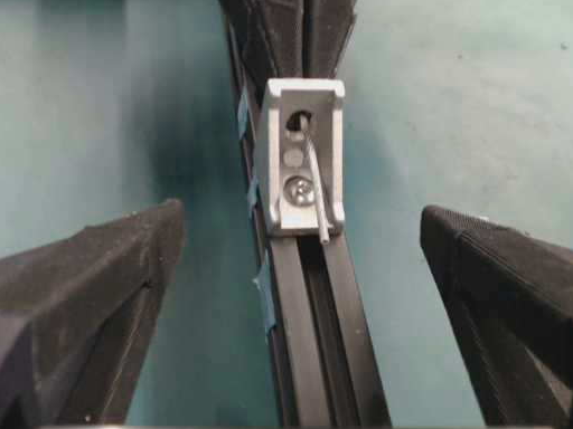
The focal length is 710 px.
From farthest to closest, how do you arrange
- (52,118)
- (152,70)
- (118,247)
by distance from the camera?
(152,70) → (52,118) → (118,247)

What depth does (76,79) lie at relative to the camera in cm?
25.1

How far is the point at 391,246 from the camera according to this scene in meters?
0.225

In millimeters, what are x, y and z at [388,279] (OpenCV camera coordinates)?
(31, 20, 216)

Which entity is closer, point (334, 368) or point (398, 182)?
point (334, 368)

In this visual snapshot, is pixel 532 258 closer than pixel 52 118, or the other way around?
pixel 532 258

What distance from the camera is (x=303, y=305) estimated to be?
0.162 m

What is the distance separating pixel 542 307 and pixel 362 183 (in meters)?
0.144

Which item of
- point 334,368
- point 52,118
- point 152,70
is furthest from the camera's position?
point 152,70

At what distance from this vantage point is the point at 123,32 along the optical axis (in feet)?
0.894

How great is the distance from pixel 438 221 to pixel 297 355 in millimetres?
41

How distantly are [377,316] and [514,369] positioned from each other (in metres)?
0.079

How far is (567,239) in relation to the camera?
23.8cm

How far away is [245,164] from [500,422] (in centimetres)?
11.2

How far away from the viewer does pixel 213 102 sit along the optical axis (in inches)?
10.03

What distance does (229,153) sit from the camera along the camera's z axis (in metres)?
0.239

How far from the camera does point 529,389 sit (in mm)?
126

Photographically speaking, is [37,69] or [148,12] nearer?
[37,69]

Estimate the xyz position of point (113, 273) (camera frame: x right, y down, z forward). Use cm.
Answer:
(-2.8, 1.0, 11.8)

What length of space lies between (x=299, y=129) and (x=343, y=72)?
0.338 ft

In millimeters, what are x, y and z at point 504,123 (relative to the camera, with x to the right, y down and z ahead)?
(84, -35, 272)

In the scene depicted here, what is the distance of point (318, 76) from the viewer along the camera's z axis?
0.176 meters

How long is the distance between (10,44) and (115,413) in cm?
18.0
